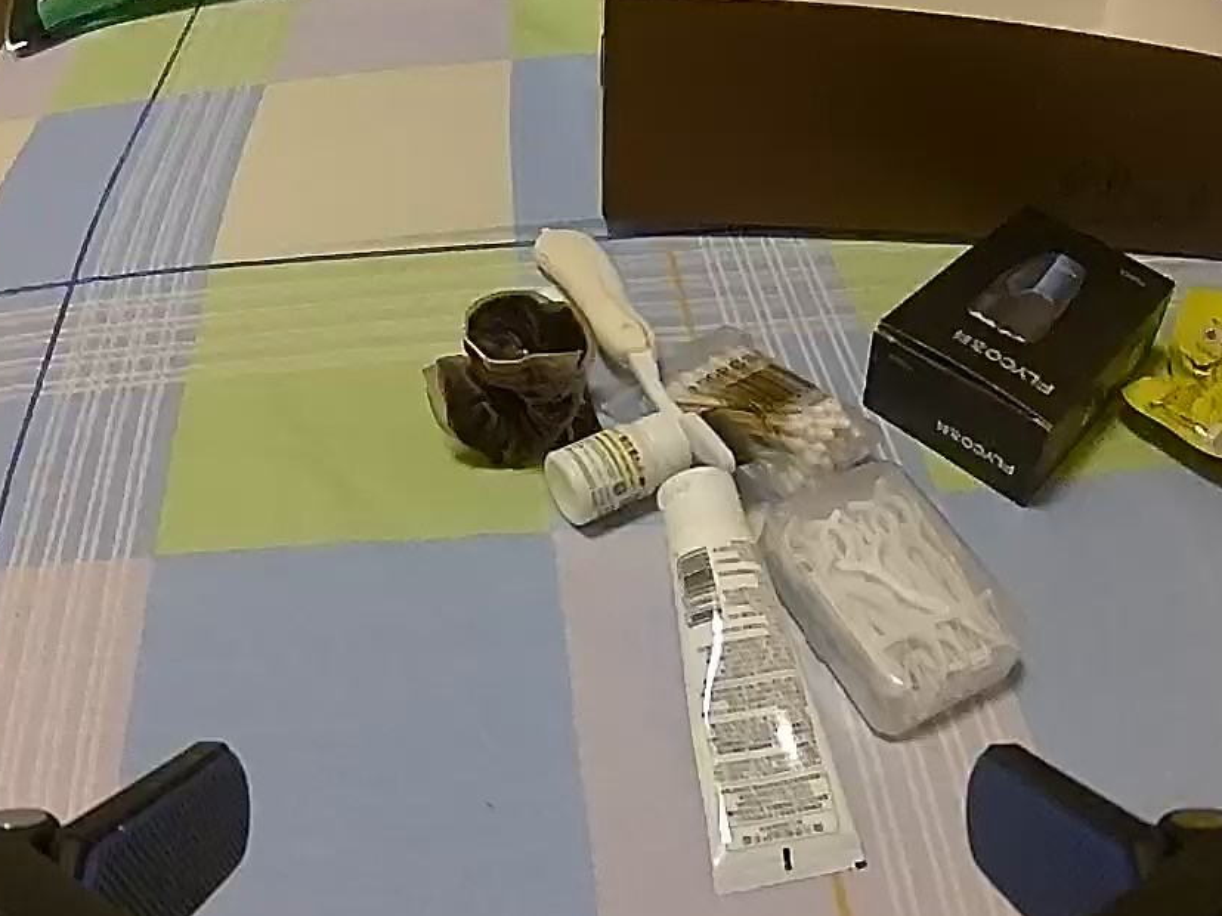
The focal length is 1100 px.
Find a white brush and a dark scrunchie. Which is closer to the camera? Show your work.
White brush: at (606, 305), depth ≈ 44.8 cm
Dark scrunchie: at (517, 378), depth ≈ 37.7 cm
Depths: 37.7 < 44.8
Closer: dark scrunchie
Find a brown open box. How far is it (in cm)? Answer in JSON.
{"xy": [931, 127], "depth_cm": 46.3}
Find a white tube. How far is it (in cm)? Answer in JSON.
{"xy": [746, 689], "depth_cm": 33.4}
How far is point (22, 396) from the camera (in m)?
0.44
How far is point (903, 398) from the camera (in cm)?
41.5
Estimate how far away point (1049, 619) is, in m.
0.37
